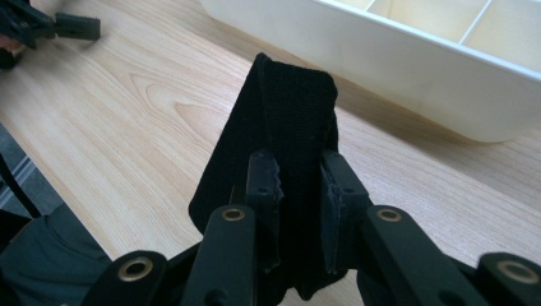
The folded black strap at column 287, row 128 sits 3.8 inches from the camera.
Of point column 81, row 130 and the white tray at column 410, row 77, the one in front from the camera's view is the white tray at column 410, row 77.
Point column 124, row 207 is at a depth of 8.9 inches.
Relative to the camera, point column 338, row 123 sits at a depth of 8.0 inches.
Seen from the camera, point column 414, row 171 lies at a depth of 7.0 inches.
